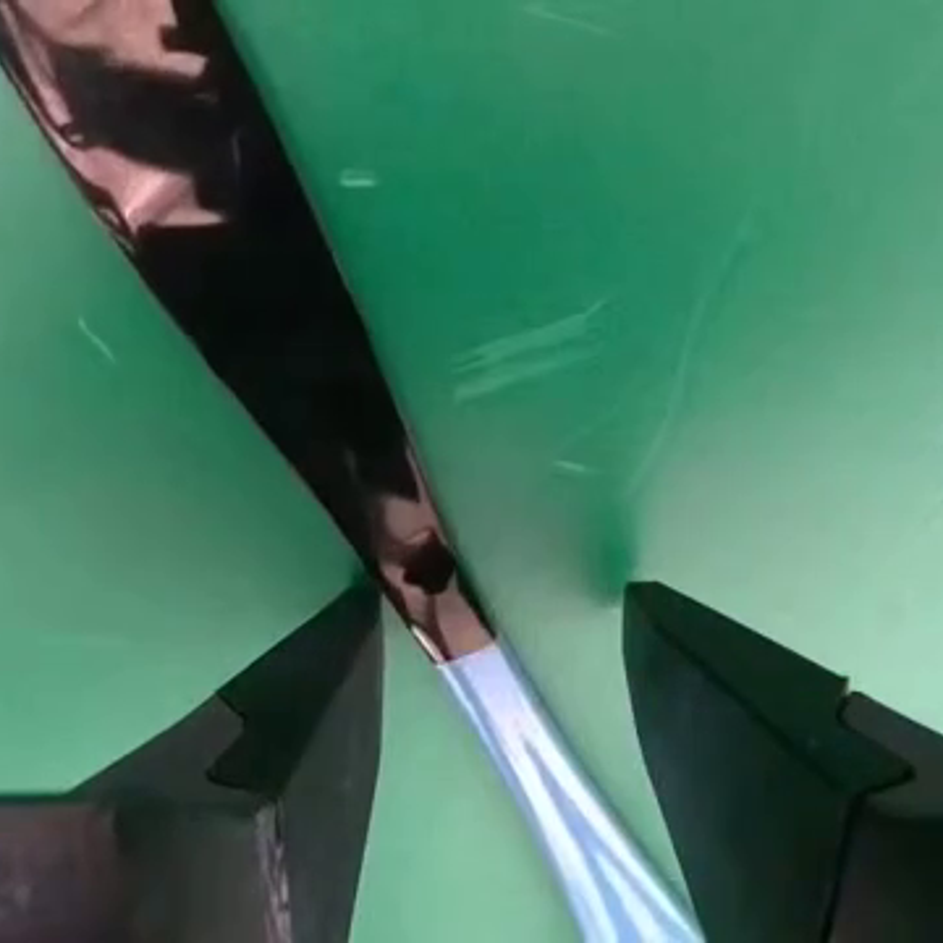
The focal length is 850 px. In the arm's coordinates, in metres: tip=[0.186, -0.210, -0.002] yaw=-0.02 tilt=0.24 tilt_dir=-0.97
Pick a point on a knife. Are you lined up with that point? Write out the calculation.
Knife: pixel (362, 499)
Going straight down, the gripper lands at: (495, 608)
Offset right in the image ≈ -0.017 m
Offset up in the image ≈ 0.018 m
Image right, in the arm's axes = (cos(yaw), sin(yaw)) = (cos(-0.02), sin(-0.02)) = (1.000, -0.020)
Image up, in the arm's axes = (-sin(yaw), cos(yaw)) = (0.020, 1.000)
Move = offset right · image right + offset up · image up = -0.017 · (1.000, -0.020) + 0.018 · (0.020, 1.000) = (-0.017, 0.018) m
Goal = tip + move = (0.186, -0.210) + (-0.017, 0.018) = (0.169, -0.192) m
Length of the move = √((-0.017)² + 0.018²) = 0.025 m
Lined up (within 0.02 m)? 0.025 ≥ 0.02, so no
